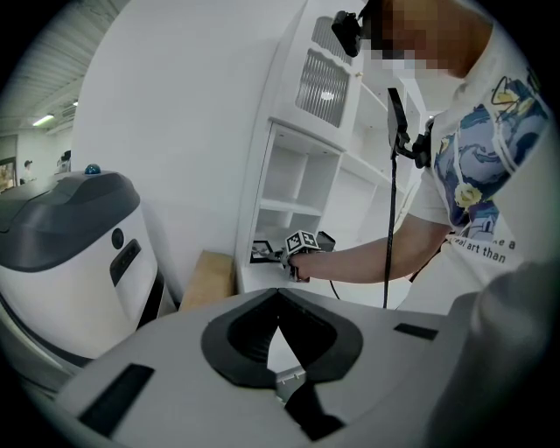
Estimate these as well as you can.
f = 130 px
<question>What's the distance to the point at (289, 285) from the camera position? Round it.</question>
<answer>Depth: 45 cm.</answer>
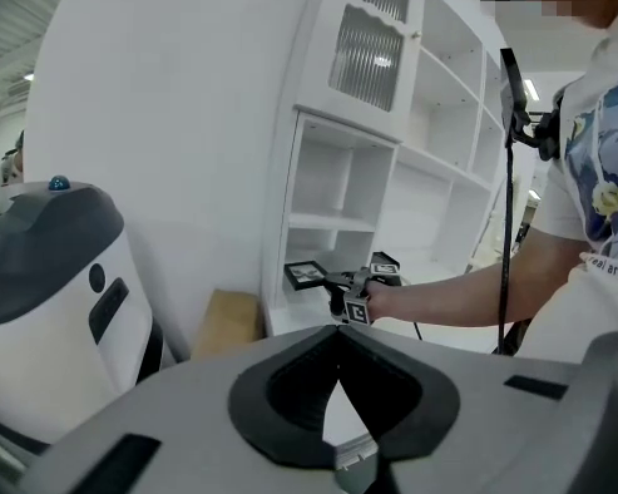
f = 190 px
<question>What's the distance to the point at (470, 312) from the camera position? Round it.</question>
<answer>Depth: 22 cm.</answer>
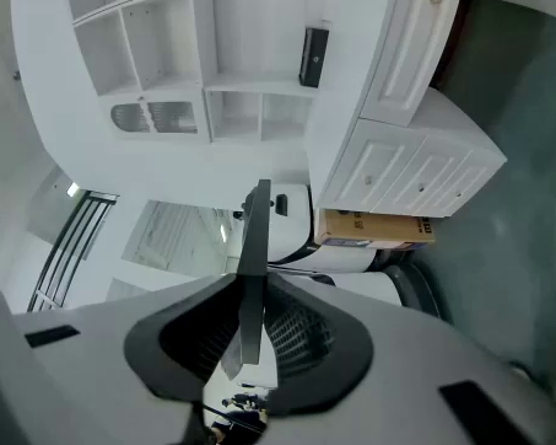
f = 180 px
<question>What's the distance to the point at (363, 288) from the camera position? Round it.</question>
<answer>Depth: 93 cm.</answer>
